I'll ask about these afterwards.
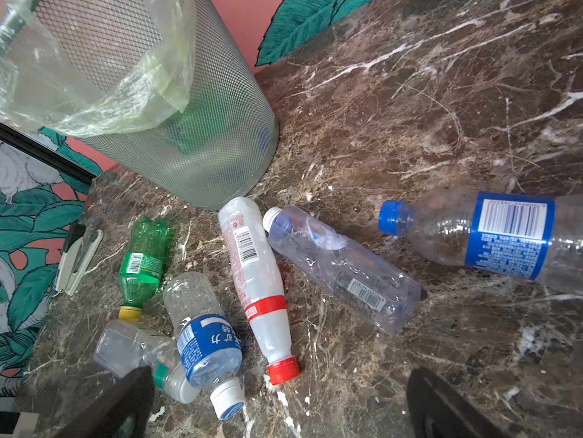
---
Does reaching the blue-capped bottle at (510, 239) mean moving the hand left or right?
right
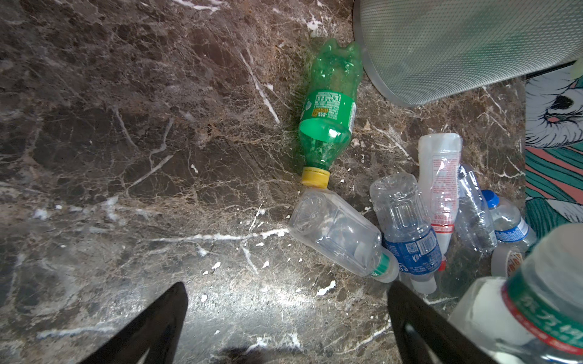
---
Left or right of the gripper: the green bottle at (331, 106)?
right
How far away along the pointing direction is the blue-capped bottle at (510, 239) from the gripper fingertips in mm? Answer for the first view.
91 mm
